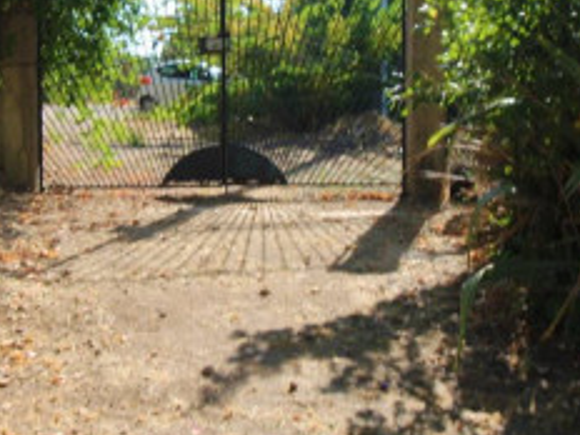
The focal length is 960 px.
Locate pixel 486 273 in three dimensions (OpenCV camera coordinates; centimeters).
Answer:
(66, 19, 337)

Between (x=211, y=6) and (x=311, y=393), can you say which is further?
(x=211, y=6)

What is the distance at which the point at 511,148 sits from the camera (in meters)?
3.94

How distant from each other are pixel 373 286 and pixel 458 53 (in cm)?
129

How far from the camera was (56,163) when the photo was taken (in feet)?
27.4

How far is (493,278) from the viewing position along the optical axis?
347 cm

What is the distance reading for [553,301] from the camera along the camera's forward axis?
152 inches

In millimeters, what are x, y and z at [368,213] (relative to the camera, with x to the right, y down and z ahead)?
(555, -36, 7016)

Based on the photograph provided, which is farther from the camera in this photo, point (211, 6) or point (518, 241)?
point (211, 6)

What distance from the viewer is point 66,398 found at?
345 centimetres

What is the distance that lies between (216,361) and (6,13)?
4.44m

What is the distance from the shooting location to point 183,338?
13.7 feet

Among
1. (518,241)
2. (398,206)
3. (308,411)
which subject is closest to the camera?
(308,411)

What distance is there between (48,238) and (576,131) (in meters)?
3.49

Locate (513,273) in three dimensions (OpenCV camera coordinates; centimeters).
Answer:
(78, 19, 349)

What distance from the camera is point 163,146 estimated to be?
8521 mm

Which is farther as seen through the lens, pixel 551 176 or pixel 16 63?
pixel 16 63

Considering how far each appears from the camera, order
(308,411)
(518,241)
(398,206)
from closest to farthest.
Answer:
1. (308,411)
2. (518,241)
3. (398,206)

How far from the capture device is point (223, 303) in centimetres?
470

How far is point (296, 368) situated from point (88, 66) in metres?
4.55

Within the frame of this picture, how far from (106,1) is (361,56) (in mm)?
2414

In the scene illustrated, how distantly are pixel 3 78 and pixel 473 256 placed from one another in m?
4.56

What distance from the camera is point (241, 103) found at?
843 cm
